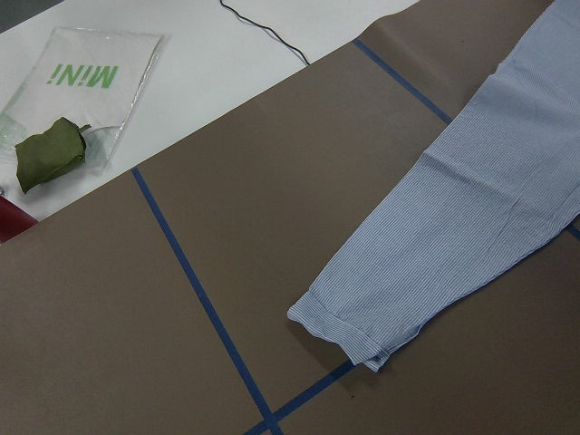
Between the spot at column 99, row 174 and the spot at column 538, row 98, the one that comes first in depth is the spot at column 538, row 98.
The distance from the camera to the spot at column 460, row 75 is 24.2 inches.
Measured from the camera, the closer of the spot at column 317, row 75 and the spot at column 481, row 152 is the spot at column 481, row 152.
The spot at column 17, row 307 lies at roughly 21.5 inches from the camera.
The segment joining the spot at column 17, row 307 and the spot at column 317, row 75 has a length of 20.9 inches.
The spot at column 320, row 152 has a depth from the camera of 23.1 inches.
